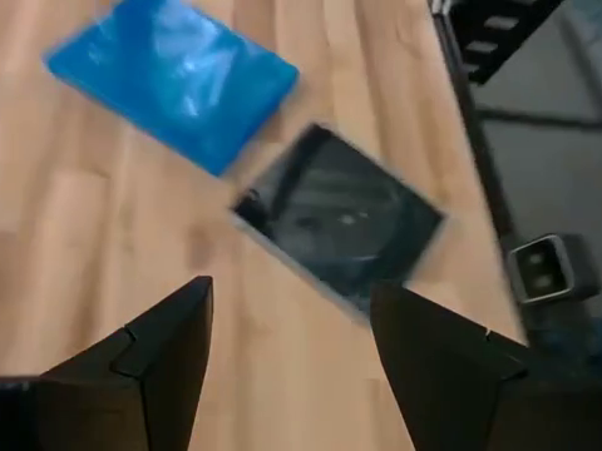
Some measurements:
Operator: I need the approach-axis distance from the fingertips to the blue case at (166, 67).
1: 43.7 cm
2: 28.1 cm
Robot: 2
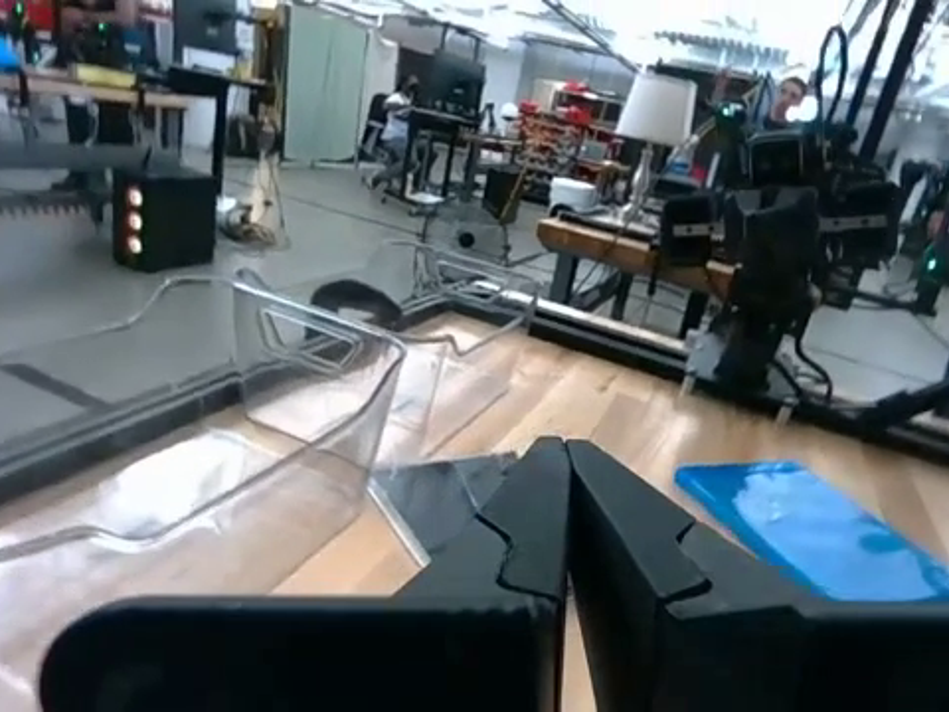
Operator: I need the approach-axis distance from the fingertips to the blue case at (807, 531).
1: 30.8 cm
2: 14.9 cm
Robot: 1
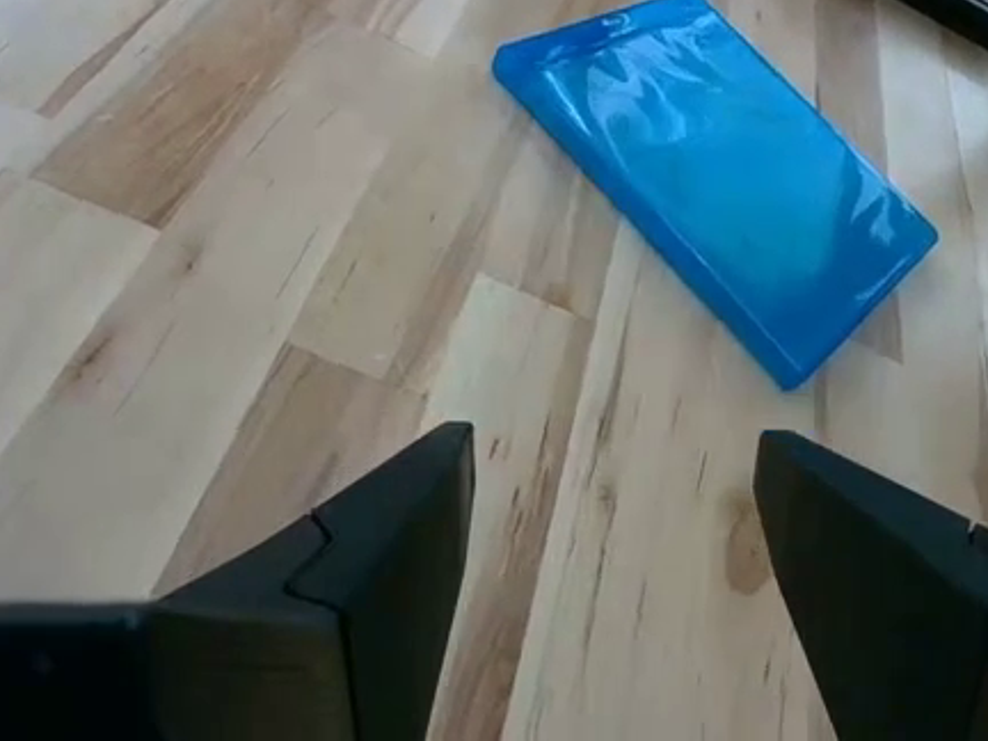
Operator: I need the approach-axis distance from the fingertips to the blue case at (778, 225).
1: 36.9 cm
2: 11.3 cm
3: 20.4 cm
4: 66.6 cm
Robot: 3
